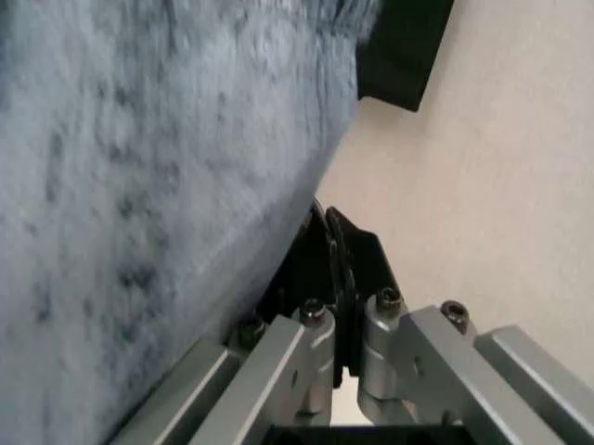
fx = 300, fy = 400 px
- Please report the distance between the lens and the spot at pixel column 377, row 41. A rough figure will do.
- 0.28 metres.
